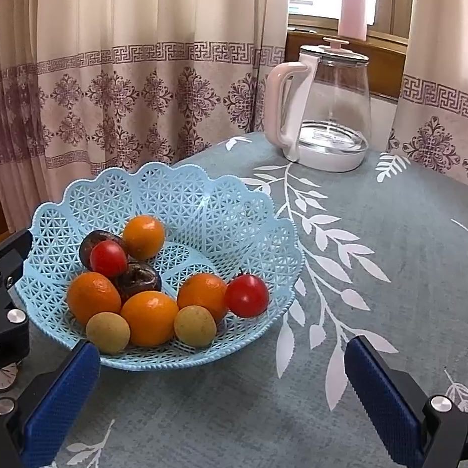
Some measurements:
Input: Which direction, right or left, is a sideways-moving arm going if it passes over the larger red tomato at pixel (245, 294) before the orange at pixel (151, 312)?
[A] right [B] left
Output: B
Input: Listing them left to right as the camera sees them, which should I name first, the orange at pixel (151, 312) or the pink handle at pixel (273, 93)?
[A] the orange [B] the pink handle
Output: A
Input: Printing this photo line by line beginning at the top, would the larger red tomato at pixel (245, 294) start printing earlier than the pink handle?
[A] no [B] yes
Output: A
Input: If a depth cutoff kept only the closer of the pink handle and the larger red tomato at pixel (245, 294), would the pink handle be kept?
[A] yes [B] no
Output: B
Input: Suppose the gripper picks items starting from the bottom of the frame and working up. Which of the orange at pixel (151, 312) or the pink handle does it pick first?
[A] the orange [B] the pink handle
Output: A
